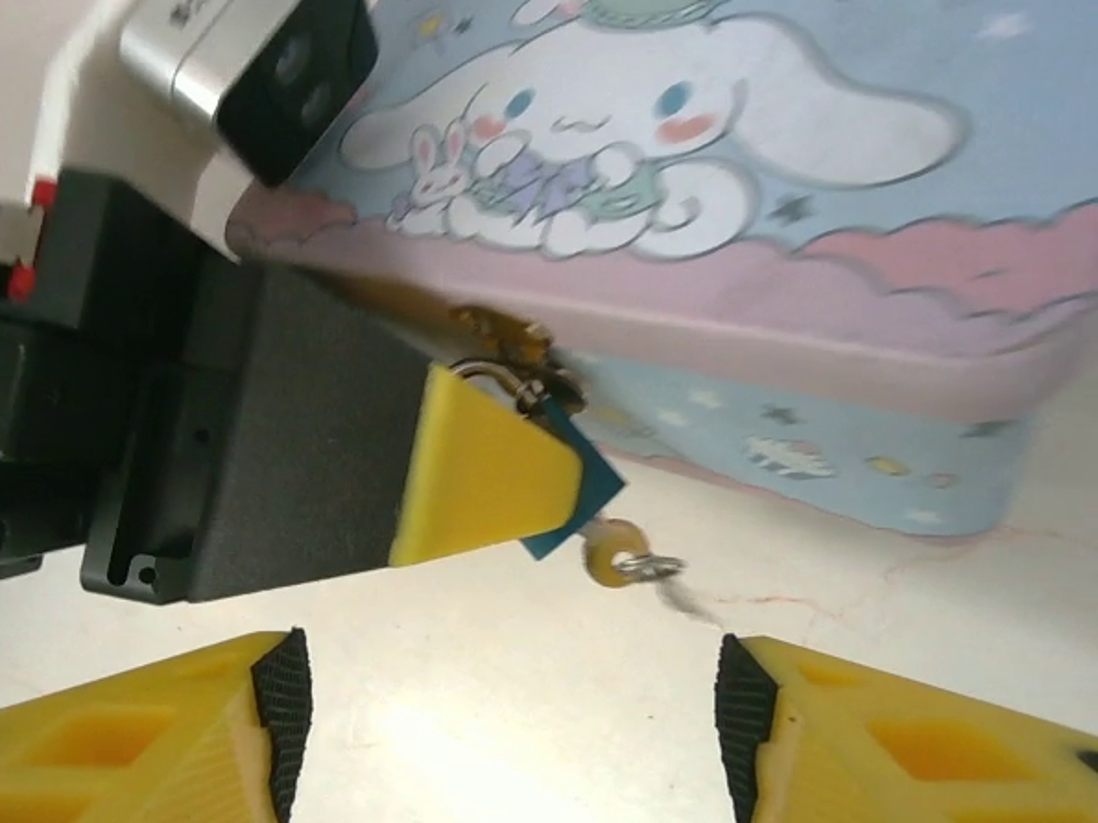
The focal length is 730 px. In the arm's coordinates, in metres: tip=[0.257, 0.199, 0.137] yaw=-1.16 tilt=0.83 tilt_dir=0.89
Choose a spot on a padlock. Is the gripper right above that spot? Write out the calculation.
Padlock: at (595, 480)
Where the gripper would land: (712, 631)
Offset right in the picture: about -0.006 m
Offset up in the picture: about 0.032 m
Picture right, in the arm's axes = (cos(yaw), sin(yaw)) = (cos(-1.16), sin(-1.16)) = (0.399, -0.917)
Picture up, in the arm's axes = (-sin(yaw), cos(yaw)) = (0.917, 0.399)
Move = offset right * picture right + offset up * picture up = -0.006 * (0.399, -0.917) + 0.032 * (0.917, 0.399) = (0.027, 0.018) m
Goal = tip + move = (0.257, 0.199) + (0.027, 0.018) = (0.284, 0.217) m
Distance to move = sqrt(0.027^2 + 0.018^2) = 0.032 m
Lined up (within 0.02 m)? 0.032 >= 0.02, so no
